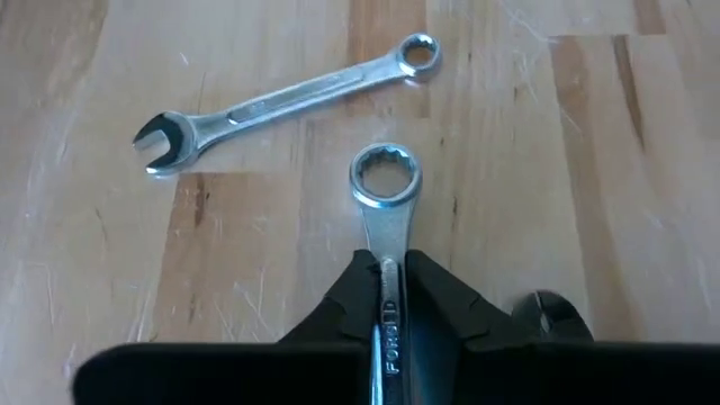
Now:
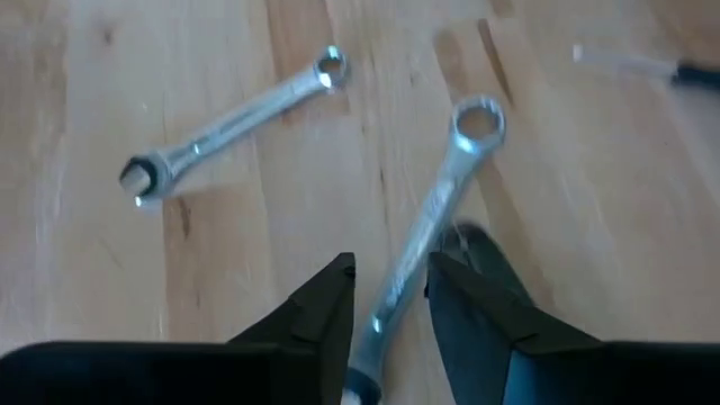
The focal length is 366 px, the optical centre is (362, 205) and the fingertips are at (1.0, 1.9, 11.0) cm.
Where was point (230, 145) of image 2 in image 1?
[273, 126]
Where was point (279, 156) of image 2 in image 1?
[330, 153]
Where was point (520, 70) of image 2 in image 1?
[660, 107]
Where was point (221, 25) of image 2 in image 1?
out of view
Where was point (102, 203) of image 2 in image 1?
[109, 163]
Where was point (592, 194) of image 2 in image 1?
out of view
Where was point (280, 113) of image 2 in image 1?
[343, 99]
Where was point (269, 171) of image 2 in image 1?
[314, 168]
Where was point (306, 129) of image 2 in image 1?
[370, 126]
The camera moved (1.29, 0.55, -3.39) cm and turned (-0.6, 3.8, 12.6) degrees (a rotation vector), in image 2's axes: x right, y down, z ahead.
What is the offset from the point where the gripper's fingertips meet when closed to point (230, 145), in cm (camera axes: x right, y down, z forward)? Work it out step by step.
In image 1: (273, 126)
Lens distortion: small
Corrected for the turn = (273, 126) rotated by (0.6, -3.8, -12.6) degrees = (231, 145)
Parallax in x = 231 - 230 = 1 px, too small to triangulate
Depth ≈ 16.0 cm
Right of the camera = (x - centre x) * depth / focal length = (230 - 362) * 16.0 / 366 = -5.8 cm
Down from the camera = (y - centre y) * depth / focal length = (145 - 205) * 16.0 / 366 = -2.6 cm
Offset = (right, down, depth) - fingertips = (-5.8, -2.6, 16.0) - (1.0, 1.9, 11.0) = (-6.8, -4.5, 5.0) cm
Would the fingertips close on that exact spot? no
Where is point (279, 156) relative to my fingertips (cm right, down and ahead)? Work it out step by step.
In image 1: (330, 153)
Lens distortion: small
Corrected for the turn = (330, 153) rotated by (0.6, -3.8, -12.6) degrees = (294, 160)
Parallax in x = 294 - 279 = 15 px
Pixels from centre = 294 - 362 = -68 px
Depth = (focal length * move right - pixels from centre * move ahead) / parallax = (366 * 1.29 - (-68) * (-3.39)) / 15 = (472.14 - 230.52) / 15 = 241.62 / 15 = 16.1 cm
Right of the camera = (x - centre x) * depth / focal length = (279 - 362) * 16.1 / 366 = -3.7 cm
Down from the camera = (y - centre y) * depth / focal length = (156 - 205) * 16.1 / 366 = -2.2 cm
Offset = (right, down, depth) - fingertips = (-3.7, -2.2, 16.1) - (1.0, 1.9, 11.0) = (-4.7, -4.1, 5.1) cm
Would the fingertips close on that exact spot? no
